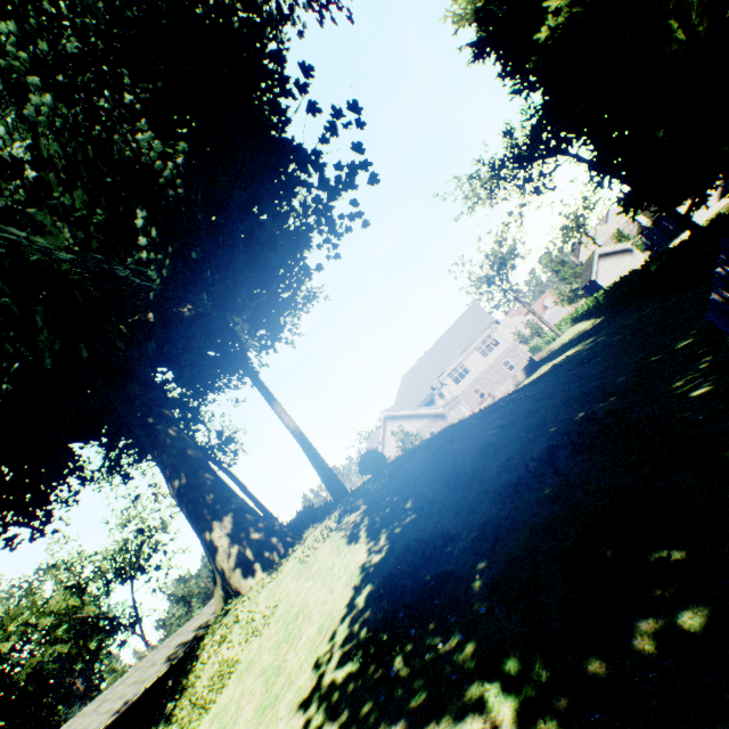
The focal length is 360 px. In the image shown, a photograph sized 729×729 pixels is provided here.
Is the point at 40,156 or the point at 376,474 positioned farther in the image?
the point at 376,474

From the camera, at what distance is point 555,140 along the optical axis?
28.0 m

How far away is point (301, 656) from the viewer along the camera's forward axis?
6.99 metres

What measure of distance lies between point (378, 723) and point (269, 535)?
37.2ft

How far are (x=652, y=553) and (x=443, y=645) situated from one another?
2.52 m

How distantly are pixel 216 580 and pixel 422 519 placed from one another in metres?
10.8

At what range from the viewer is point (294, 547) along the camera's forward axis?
44.1ft

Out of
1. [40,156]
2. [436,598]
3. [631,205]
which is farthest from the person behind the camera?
[631,205]

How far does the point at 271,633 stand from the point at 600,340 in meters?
23.5

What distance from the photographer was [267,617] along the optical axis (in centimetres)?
971

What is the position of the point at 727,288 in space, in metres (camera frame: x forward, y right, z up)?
(5.25, 5.23, 1.09)

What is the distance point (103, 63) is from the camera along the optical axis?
10406 mm

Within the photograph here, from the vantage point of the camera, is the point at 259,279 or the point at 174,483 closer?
the point at 174,483

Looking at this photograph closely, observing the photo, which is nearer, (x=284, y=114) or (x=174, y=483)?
(x=284, y=114)

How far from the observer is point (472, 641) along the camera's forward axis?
157 inches

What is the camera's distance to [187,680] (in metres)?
10.6

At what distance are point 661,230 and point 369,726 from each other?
197 feet

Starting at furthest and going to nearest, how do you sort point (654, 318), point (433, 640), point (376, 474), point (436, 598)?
1. point (654, 318)
2. point (376, 474)
3. point (436, 598)
4. point (433, 640)

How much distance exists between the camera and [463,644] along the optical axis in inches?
161

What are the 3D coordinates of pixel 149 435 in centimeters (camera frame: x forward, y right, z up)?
(1484, -874, -290)

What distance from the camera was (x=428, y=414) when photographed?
3981 centimetres

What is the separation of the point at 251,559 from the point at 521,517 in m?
11.5

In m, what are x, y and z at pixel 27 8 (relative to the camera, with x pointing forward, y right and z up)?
(9.32, -8.61, 9.10)
